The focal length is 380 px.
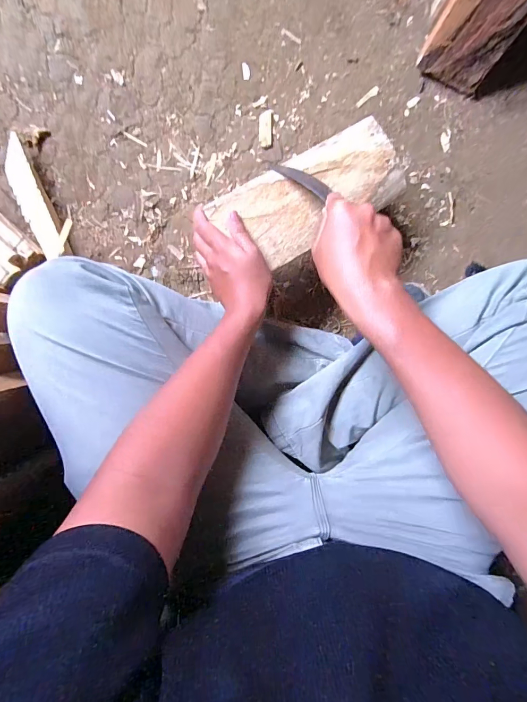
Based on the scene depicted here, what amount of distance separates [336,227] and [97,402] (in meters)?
0.30

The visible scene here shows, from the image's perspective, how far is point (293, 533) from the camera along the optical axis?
1.245 feet

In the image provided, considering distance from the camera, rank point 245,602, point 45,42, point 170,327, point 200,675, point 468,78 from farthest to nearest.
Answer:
point 468,78 → point 45,42 → point 170,327 → point 245,602 → point 200,675

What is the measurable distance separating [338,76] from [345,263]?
46.6 cm

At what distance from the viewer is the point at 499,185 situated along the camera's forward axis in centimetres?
66.2

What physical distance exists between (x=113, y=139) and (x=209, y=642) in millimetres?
653

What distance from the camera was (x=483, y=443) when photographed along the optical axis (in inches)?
11.56

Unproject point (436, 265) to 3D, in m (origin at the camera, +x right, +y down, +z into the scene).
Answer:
(0.302, -0.150, 0.657)

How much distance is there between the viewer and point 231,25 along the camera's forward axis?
0.60 m

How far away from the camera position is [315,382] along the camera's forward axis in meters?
0.49

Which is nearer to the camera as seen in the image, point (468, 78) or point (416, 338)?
point (416, 338)

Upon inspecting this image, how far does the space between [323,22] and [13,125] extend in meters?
0.52

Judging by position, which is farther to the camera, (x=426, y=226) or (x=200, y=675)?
(x=426, y=226)

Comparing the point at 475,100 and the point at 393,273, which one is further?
the point at 475,100

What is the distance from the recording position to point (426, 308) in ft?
1.53

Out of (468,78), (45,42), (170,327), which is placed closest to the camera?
(170,327)

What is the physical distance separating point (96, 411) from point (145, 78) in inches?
20.44

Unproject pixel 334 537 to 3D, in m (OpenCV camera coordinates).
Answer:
(0.071, 0.186, 0.374)

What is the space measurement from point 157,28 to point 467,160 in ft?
1.80

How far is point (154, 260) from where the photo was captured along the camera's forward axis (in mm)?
603

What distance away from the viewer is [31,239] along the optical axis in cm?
55.4

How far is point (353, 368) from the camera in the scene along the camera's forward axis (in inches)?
18.77

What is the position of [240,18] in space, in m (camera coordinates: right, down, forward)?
(-0.036, -0.531, 0.599)
